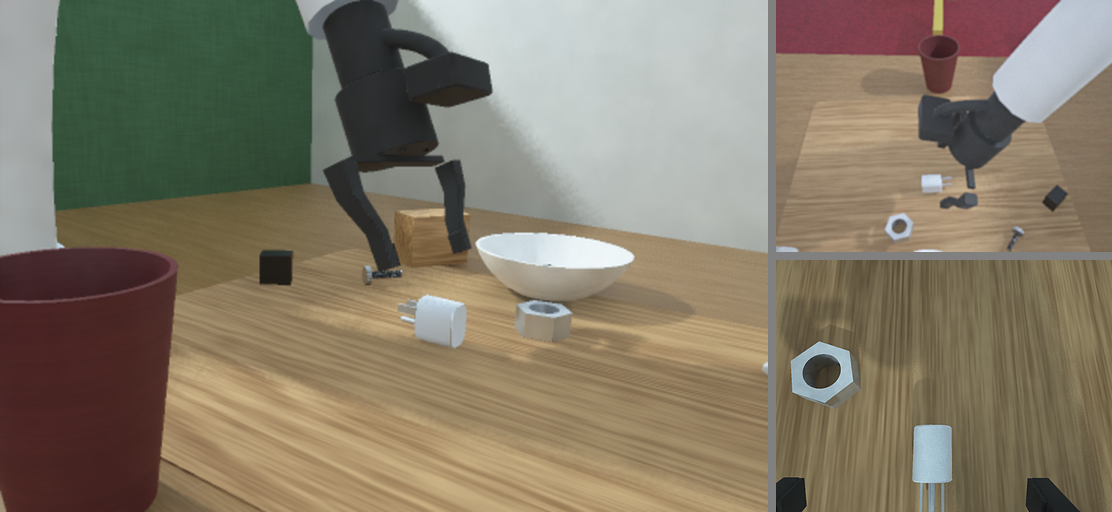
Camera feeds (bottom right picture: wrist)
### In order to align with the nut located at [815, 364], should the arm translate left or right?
It's left for the nut located at [815, 364].

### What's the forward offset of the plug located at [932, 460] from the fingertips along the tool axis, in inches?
Something like 1.2 inches.

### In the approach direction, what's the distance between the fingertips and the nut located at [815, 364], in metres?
Roughly 0.076 metres ahead of the tips.

